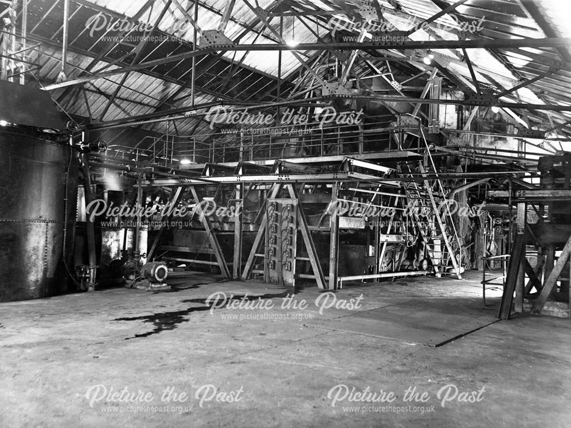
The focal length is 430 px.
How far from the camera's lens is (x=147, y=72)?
1924cm

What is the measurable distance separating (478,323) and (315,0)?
12.4 meters

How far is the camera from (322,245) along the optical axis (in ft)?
43.5

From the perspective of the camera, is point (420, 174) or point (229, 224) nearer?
point (420, 174)

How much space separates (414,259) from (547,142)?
25.1ft

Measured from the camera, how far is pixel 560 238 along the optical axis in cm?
871

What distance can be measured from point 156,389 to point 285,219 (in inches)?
310

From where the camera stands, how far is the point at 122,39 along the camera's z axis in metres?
16.2

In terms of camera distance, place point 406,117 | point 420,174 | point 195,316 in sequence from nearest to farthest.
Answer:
point 195,316 < point 420,174 < point 406,117

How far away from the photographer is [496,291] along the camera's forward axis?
40.7ft

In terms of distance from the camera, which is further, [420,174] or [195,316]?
[420,174]

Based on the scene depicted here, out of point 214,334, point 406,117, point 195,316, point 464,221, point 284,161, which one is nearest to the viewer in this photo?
point 214,334

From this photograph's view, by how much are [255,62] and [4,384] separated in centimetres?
1976

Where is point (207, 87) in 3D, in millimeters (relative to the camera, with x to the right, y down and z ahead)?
(-3860, -6221, 21302)

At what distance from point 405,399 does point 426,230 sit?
11.9m

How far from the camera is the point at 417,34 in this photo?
403 inches

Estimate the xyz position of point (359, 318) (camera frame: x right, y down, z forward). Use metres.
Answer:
(1.38, 1.95, 8.01)

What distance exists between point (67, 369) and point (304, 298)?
586 cm

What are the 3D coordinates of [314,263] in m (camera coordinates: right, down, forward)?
(0.78, 1.33, 11.60)

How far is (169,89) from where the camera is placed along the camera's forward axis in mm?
21180

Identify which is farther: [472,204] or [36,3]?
[472,204]

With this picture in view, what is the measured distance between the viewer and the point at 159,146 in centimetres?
2373

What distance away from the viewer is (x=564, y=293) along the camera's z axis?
935cm
